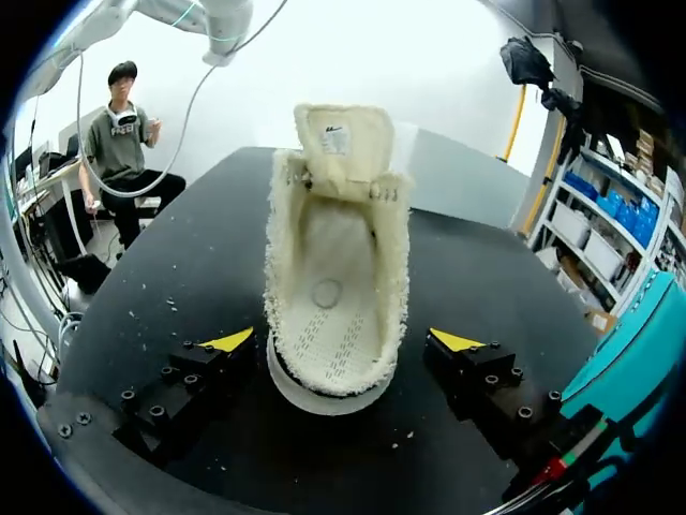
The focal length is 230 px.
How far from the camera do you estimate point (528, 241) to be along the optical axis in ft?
5.763

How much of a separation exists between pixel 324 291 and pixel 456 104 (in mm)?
1833

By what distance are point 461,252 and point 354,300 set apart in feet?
0.661

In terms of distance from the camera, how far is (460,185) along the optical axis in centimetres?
35.8

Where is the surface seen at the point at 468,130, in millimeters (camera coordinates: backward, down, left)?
(-1411, -989, -996)

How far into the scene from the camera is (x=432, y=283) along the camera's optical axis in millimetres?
218

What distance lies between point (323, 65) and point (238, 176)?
4.297ft

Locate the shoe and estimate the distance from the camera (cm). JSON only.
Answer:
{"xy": [338, 291], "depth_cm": 17.1}

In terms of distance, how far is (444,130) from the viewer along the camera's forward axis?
1.421m

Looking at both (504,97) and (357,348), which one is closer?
(357,348)

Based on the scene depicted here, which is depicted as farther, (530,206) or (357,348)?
(530,206)

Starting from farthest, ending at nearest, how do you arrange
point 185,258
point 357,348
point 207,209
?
point 207,209 > point 185,258 > point 357,348

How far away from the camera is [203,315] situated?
137 millimetres

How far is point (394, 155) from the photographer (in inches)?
16.33

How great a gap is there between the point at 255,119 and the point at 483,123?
5.742 feet

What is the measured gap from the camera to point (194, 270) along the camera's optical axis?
169 mm

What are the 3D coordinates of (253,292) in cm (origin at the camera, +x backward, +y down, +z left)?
(-16.7, 3.0, 7.1)

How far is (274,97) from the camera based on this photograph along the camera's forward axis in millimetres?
1185
